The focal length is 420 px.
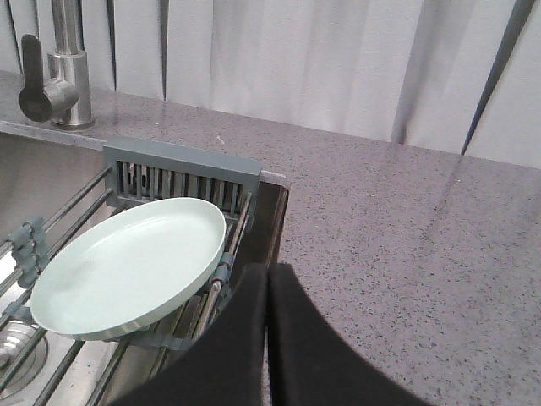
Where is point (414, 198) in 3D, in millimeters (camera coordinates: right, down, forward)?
(175, 12, 509)

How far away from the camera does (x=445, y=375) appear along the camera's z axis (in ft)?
0.944

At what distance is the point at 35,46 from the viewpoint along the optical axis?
44.7cm

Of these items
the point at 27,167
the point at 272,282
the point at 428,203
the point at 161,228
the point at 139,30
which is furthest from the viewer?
the point at 139,30

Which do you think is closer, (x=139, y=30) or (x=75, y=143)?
(x=75, y=143)

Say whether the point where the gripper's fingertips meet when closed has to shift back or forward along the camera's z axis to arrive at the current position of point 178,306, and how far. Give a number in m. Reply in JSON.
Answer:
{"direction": "forward", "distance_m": 0.216}

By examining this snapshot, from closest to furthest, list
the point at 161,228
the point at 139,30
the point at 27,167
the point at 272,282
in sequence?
the point at 272,282
the point at 161,228
the point at 27,167
the point at 139,30

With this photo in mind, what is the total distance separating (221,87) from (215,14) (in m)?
0.107

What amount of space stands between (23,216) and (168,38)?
1.076 ft

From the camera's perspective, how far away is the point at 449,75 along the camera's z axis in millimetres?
604

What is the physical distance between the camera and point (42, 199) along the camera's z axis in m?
0.570

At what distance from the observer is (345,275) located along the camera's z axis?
0.367m

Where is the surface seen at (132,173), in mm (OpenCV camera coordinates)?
(-175, -19, 527)

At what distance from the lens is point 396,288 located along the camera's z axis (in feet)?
1.182

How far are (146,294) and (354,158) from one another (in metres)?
0.344

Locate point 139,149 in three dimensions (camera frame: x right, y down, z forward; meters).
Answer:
(-0.162, -0.049, 0.517)

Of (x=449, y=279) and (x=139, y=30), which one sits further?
(x=139, y=30)

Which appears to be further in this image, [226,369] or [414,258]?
[414,258]

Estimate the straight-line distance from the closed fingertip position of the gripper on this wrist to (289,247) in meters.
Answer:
0.272

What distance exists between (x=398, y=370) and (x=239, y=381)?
258mm

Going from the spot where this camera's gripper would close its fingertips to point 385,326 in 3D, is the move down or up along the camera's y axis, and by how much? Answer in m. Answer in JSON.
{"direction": "down", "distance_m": 0.075}

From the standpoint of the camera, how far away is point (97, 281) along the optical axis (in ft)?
1.326

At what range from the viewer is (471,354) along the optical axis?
0.307 metres

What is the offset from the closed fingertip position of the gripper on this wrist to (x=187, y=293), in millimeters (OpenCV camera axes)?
(-67, 54, 215)

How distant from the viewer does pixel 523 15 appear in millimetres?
566

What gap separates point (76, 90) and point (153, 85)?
0.163 meters
